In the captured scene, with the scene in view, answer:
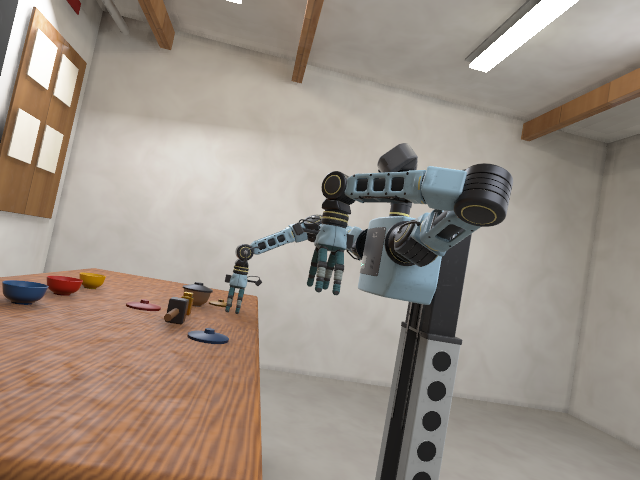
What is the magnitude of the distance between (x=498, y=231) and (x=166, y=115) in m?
3.414

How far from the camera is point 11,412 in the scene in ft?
1.601

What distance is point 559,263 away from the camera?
4225 millimetres

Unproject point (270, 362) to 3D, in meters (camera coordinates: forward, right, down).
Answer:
(3.733, -0.458, 1.134)

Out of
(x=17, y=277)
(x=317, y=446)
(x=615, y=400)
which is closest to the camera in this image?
(x=17, y=277)

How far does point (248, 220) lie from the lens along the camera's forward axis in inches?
147.23

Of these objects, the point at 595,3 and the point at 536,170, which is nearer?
the point at 595,3

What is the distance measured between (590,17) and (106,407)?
10.778 feet

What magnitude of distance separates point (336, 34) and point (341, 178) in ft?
9.367

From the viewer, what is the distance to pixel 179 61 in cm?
368.5

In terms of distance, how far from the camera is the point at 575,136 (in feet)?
14.103

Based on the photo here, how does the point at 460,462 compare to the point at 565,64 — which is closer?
the point at 460,462

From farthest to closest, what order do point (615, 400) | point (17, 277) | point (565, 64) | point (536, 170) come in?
1. point (536, 170)
2. point (615, 400)
3. point (565, 64)
4. point (17, 277)

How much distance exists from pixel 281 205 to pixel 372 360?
172.2cm

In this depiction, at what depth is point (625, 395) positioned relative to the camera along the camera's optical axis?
361.9 centimetres

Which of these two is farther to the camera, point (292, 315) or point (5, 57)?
point (292, 315)

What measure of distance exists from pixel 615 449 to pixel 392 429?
3.219 m

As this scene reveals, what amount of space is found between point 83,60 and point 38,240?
1.533 m

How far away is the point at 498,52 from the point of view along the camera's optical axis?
9.766 feet

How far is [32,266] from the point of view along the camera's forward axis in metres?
3.272

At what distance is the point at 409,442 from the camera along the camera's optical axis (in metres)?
1.125

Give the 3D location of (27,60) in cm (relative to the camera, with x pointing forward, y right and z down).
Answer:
(265.0, -192.1, -117.9)

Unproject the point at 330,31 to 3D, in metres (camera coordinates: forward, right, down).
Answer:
(3.253, 0.085, -1.681)
